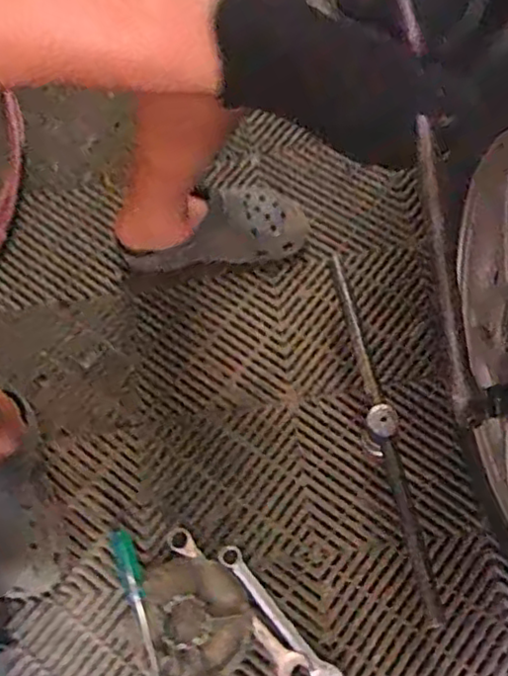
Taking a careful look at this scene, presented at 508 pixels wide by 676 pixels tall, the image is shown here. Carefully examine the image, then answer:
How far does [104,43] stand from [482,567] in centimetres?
64.7

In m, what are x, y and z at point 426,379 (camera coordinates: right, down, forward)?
(0.220, 0.053, 0.824)

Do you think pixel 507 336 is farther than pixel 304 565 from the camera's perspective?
No

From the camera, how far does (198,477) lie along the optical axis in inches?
31.73

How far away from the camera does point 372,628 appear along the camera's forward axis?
0.70m

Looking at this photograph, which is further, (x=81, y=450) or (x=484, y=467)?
(x=81, y=450)

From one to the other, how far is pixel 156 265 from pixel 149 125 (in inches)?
11.20

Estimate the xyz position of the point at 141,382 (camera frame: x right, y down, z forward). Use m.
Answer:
(-0.147, 0.062, 0.878)

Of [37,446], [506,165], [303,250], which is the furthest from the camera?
[303,250]

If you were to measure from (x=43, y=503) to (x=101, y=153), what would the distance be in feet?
1.77

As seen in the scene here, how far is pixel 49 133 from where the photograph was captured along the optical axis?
3.480 ft

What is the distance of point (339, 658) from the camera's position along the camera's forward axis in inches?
27.02

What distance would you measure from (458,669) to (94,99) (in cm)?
94.2

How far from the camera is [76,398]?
0.88 meters

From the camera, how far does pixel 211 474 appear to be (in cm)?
80.6

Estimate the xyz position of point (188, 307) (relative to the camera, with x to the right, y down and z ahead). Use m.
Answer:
(-0.089, -0.039, 0.924)

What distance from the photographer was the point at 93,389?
0.88 m

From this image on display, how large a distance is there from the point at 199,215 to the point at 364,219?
233 mm

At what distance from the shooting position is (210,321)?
91.0 cm

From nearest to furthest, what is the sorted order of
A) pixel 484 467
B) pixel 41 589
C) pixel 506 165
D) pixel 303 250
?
pixel 506 165 < pixel 484 467 < pixel 41 589 < pixel 303 250

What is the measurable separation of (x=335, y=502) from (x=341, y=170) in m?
0.49

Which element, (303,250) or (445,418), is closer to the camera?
(445,418)

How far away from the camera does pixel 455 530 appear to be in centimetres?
73.9
